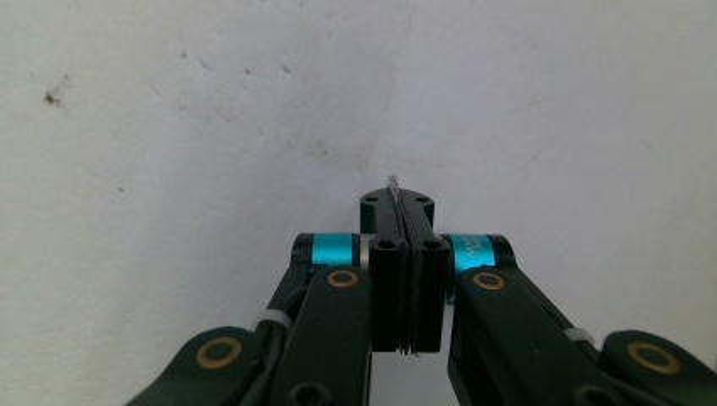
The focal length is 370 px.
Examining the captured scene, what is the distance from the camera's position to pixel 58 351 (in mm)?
130

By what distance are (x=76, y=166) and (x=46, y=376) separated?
76 mm

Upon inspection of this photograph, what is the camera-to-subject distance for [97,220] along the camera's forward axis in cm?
13.2

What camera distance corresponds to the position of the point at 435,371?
0.129 m

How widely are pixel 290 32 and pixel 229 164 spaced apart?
5.3 centimetres

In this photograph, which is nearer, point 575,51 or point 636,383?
point 636,383

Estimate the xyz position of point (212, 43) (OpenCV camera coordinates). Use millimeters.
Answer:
(-54, -59, 135)

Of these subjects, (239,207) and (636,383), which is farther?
(239,207)

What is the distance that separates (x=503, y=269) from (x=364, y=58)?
0.090 meters

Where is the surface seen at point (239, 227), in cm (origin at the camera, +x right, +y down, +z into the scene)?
(-4.3, 0.9, 13.2)

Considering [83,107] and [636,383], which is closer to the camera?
[636,383]

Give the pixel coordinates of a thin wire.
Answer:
(391, 183)

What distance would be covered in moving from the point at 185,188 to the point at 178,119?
0.084 feet

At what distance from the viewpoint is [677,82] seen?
0.132 meters

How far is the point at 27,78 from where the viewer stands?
0.135 m

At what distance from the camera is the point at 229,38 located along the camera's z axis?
0.135 metres

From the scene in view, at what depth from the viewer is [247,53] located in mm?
134

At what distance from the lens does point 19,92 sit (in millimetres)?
135
